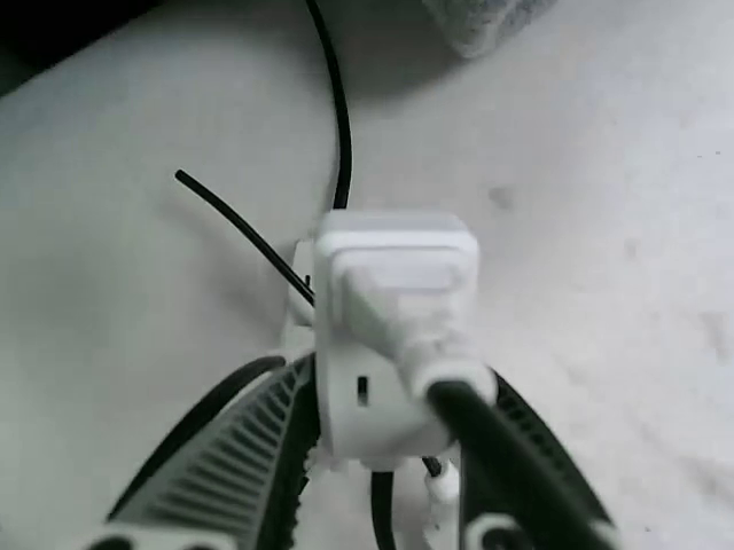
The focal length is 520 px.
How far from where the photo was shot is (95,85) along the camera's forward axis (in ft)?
0.69

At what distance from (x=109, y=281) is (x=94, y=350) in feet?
0.09

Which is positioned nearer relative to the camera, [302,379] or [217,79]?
[302,379]

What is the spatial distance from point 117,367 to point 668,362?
0.19 metres

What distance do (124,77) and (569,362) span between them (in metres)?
0.20

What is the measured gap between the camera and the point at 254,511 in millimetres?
84

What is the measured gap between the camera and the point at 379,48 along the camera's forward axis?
0.617 ft

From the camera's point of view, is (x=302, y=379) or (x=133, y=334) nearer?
(x=302, y=379)

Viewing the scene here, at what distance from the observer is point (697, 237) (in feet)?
0.54

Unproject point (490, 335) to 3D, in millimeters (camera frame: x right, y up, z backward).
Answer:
(44, -21, -171)

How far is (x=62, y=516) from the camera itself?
0.19 m

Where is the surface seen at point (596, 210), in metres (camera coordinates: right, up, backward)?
(0.078, 0.019, -0.169)

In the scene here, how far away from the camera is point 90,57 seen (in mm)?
212

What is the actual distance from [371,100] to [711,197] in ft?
0.38

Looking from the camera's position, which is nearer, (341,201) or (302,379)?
(302,379)

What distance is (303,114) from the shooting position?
19.8 centimetres

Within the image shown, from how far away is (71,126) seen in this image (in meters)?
0.21
